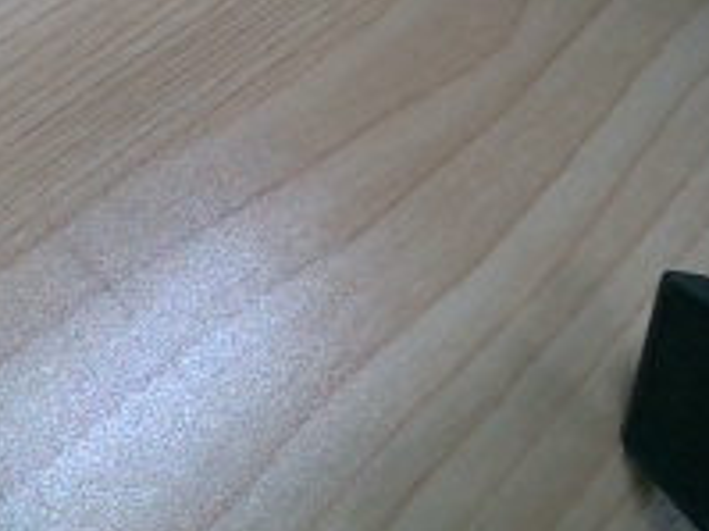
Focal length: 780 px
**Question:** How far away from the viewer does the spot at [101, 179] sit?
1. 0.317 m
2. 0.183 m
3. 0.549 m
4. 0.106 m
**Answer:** 4

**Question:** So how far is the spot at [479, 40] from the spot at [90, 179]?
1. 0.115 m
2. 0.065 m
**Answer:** 2

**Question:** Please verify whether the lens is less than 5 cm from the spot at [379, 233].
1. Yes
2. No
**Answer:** 2

